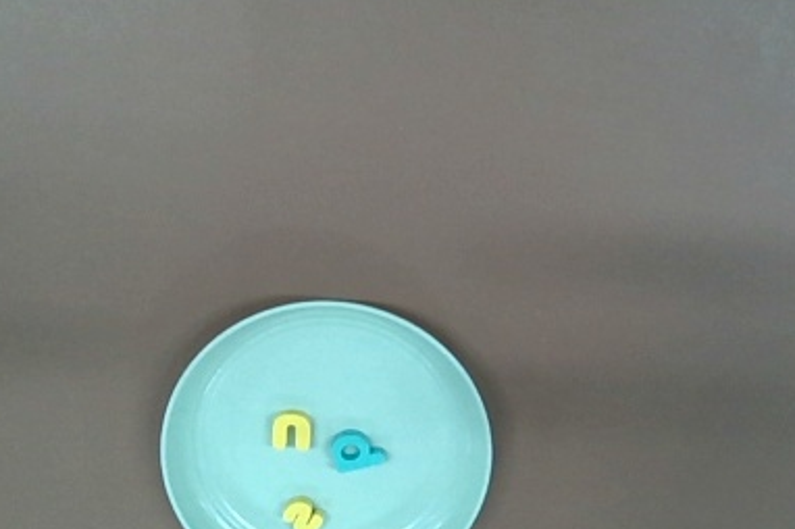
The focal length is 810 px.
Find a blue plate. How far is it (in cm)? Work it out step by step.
Location: (396, 494)
Opposite edges: (161, 450), (490, 450)
Size in the image = 490 - 161 = 329 px
Real size ≈ 19.7 cm
Distance from the camera = focal length · real size / size in the image = 810 · 19.7 / 329 = 48.5 cm
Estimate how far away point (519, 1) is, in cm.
44.0
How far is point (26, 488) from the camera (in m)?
0.513
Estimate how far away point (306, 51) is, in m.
0.445
